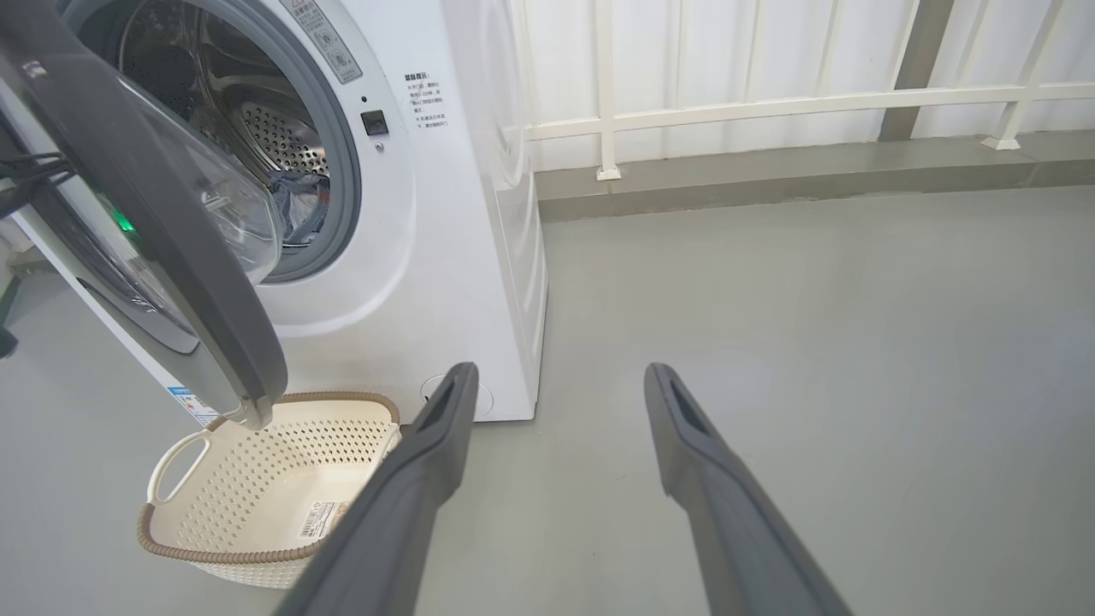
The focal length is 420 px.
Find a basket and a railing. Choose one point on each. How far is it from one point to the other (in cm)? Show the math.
Basket: pixel (245, 518), depth ≈ 55.6 cm
Railing: pixel (553, 131), depth ≈ 111.9 cm
Difference across the image ≈ 87.2 cm
Depth difference = 111.9 − 55.6 = 56.3 cm
Straight-line distance = √(difference across the image² + depth difference²) = √(87.2² + 56.3²) = 103.8 cm
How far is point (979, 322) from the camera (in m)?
0.66
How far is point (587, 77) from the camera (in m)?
1.07
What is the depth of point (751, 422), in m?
0.57
